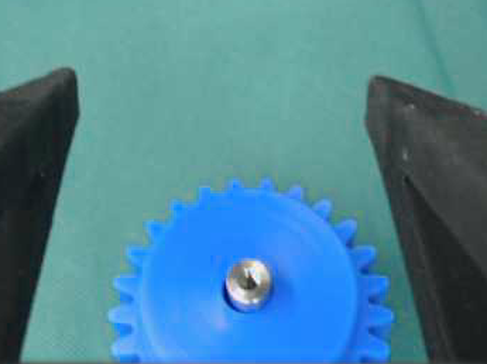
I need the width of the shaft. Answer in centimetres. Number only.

1.2

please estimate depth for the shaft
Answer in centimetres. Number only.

24.3

